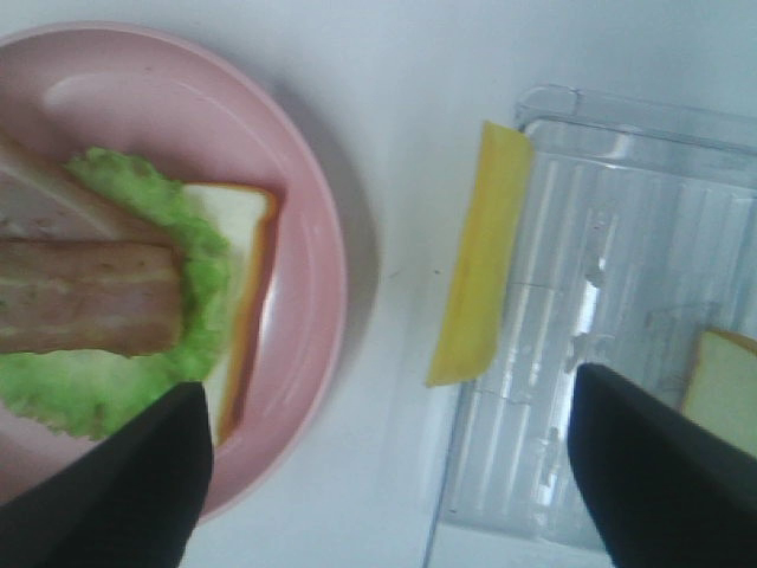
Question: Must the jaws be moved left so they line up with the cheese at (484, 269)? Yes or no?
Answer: No

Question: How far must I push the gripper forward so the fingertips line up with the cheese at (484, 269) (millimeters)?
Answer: ~77mm

